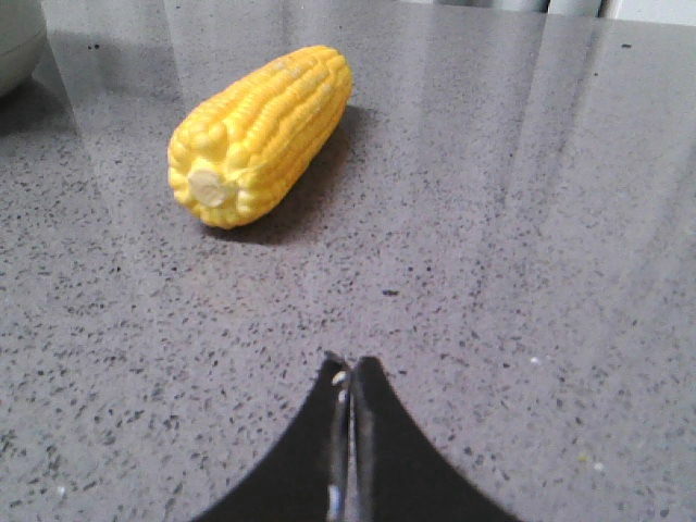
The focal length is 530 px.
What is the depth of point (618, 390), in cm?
17.3
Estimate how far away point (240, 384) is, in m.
0.168
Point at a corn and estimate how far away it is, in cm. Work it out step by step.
Pixel: (240, 151)
Edges: (223, 91), (303, 171)
Apparent size = √((303 - 223)² + (171 - 91)²) = 113 px
Actual size ≈ 4.7 cm
Distance = focal length × actual size / apparent size = 530 × 4.7 / 113 = 22.0 cm
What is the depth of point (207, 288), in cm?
20.3
